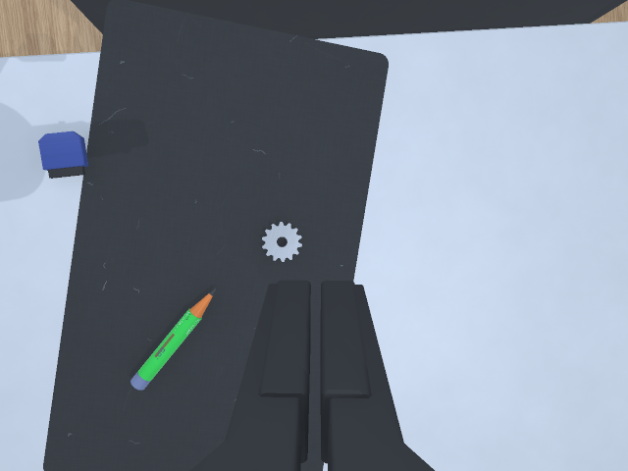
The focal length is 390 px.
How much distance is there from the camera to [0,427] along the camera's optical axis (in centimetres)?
38.3

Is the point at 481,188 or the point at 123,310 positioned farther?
the point at 481,188

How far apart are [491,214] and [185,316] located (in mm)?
335

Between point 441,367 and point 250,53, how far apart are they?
38.4cm

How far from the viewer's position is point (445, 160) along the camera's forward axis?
414 mm

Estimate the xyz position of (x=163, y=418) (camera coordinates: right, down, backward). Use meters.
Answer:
(-0.153, 0.186, -0.397)

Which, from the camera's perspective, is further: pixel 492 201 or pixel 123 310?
pixel 492 201

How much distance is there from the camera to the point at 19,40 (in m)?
1.066

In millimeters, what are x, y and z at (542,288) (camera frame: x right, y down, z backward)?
(253, 59, -432)

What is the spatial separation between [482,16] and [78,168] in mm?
897

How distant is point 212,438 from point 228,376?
6.7 centimetres

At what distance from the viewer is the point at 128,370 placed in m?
0.392

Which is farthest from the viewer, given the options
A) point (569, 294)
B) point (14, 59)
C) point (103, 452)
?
point (569, 294)

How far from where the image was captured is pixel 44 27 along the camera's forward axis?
3.515 ft

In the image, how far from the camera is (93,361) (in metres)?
0.388

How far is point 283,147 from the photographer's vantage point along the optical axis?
39.6cm

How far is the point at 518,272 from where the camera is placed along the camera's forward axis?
42.9cm
